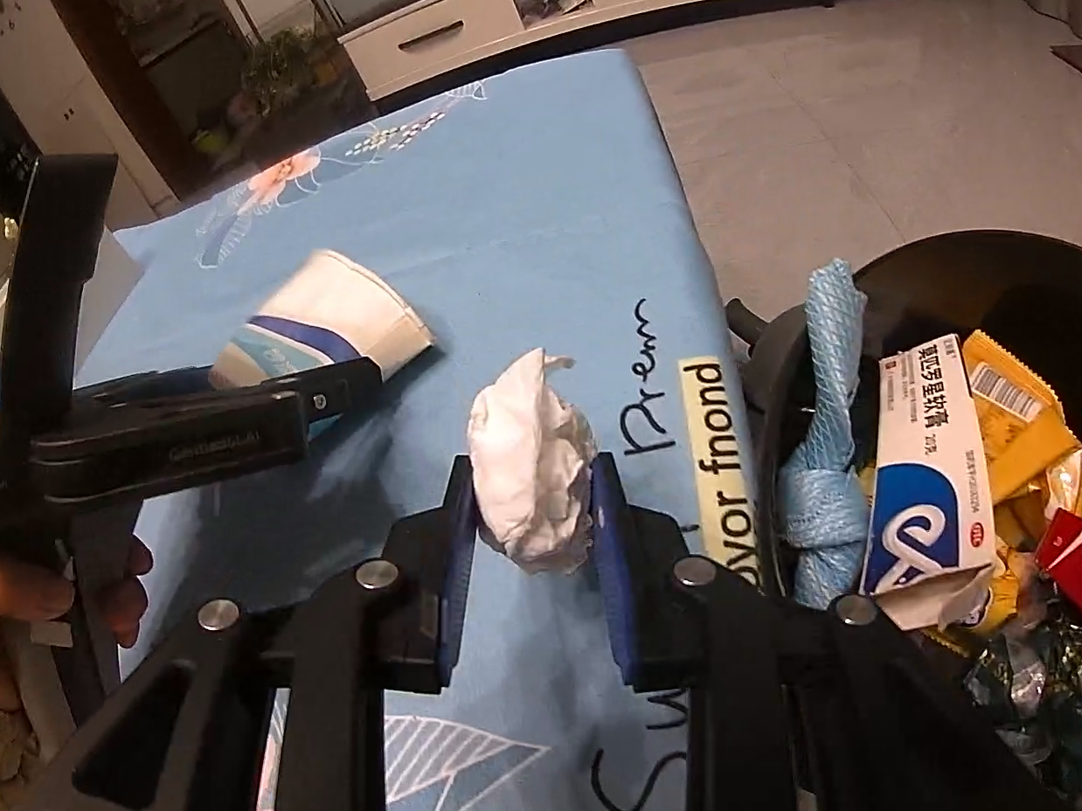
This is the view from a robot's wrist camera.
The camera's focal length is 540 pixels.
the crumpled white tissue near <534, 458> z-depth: 10.2 cm
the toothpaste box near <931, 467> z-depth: 13.5 cm
